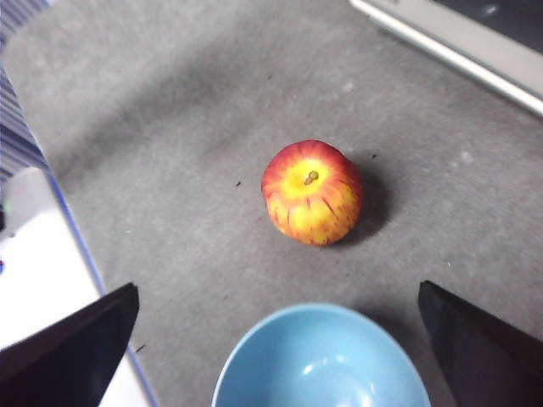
<question>Planning a pinch grasp on the apple: how wide is it? Reply in plain English.</question>
<answer>The real-world width of the apple is close to 7.4 centimetres.</answer>
<question>What's the depth of the blue bowl in this frame? Reply in plain English.</question>
<answer>From the lens, the blue bowl is about 26.3 centimetres away.</answer>
